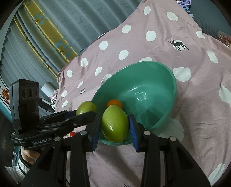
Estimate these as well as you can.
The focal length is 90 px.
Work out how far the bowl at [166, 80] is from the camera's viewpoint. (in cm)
It's roughly 17.0 centimeters from the lens.
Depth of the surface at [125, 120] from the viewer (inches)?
4.0 inches, roughly.
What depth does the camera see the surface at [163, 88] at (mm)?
Approximately 195 millimeters.
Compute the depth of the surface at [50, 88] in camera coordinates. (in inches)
Depth: 43.9 inches.
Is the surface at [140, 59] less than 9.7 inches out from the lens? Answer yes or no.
No.
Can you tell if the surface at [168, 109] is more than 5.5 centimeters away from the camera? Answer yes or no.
Yes.
